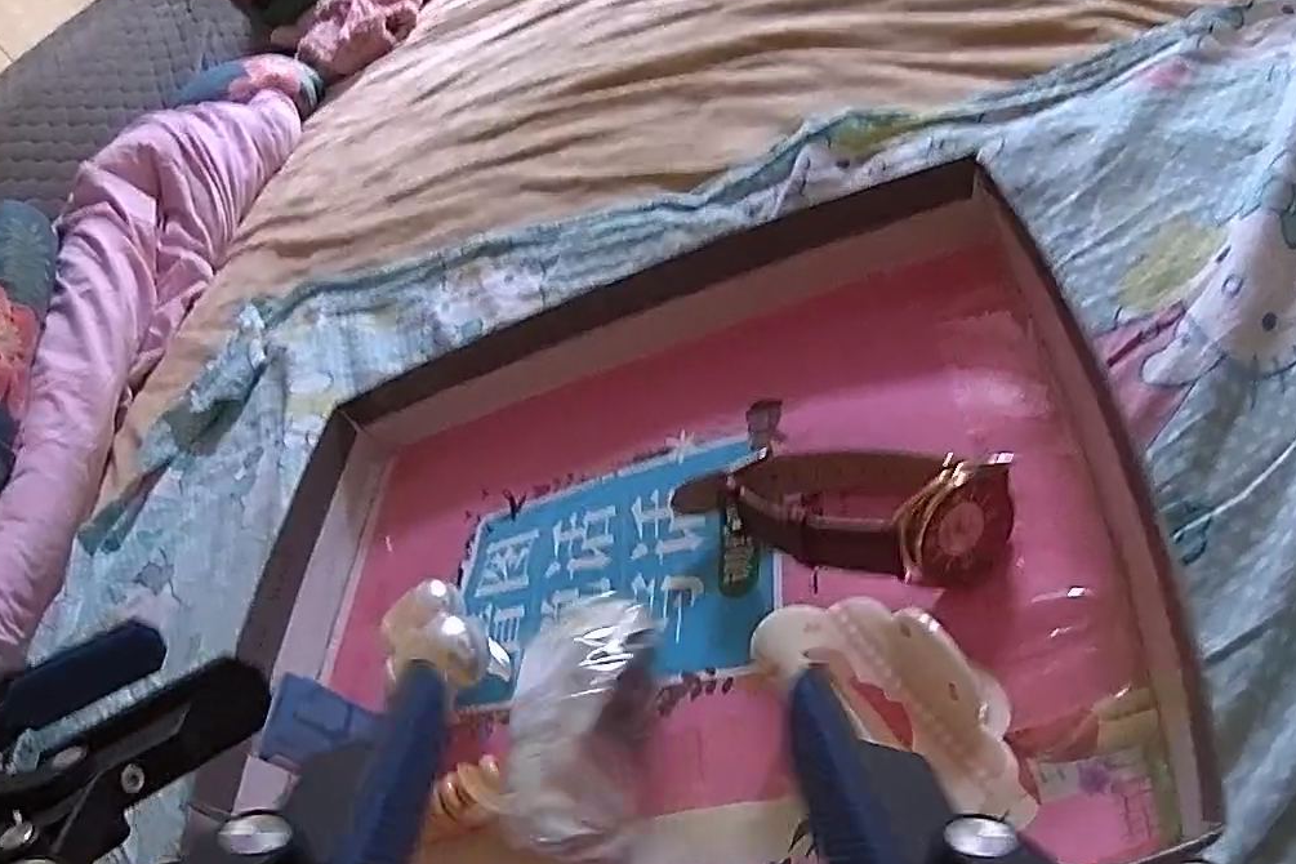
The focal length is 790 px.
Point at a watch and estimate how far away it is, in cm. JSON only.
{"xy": [927, 519], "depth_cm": 17.8}
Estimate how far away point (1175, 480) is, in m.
0.169
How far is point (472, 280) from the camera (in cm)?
44.9
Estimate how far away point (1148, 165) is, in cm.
22.3
